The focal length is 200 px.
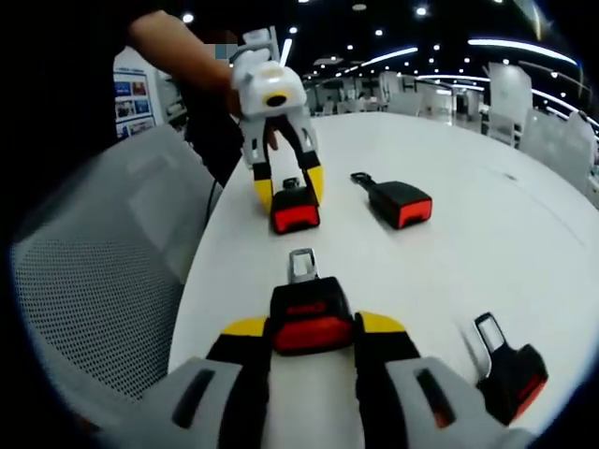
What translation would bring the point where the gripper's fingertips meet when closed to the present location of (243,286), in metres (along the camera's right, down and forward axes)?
(-0.058, -0.012, 0.037)

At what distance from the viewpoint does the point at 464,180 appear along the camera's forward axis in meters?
0.26

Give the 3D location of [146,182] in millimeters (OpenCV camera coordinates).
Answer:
(-218, -64, 200)

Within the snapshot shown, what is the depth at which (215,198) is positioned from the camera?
1.131 ft

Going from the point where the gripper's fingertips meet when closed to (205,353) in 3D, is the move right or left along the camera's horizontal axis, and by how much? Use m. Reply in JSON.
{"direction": "left", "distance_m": 0.078}

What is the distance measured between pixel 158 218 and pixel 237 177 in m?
0.23

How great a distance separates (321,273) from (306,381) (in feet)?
0.29

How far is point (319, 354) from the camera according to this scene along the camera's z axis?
10.6 centimetres

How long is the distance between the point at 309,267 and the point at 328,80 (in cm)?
657.5

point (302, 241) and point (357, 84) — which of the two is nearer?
point (302, 241)

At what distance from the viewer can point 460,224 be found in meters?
0.18

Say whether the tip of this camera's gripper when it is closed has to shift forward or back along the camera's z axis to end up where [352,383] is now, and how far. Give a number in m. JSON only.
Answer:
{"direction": "back", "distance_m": 0.039}

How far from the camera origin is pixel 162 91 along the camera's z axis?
1.45 m

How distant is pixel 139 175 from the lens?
0.19m

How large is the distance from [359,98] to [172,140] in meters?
5.90

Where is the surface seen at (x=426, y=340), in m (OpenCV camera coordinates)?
(0.078, 0.072, 0.096)

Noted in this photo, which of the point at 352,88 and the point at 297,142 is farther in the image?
the point at 352,88

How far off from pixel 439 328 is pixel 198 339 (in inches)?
6.97

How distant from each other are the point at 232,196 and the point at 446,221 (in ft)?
1.07

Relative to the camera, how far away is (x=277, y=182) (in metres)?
0.34

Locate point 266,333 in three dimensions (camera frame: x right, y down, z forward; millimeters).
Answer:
(-21, 54, 92)

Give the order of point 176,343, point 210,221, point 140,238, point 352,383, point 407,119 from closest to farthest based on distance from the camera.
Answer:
point 352,383, point 176,343, point 140,238, point 210,221, point 407,119

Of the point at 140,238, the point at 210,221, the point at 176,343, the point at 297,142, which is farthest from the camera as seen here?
the point at 210,221

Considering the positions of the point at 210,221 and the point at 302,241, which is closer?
the point at 302,241

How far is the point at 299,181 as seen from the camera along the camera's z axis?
1.077ft

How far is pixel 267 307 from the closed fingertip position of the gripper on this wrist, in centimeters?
3.8

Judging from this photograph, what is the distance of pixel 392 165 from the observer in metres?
0.34
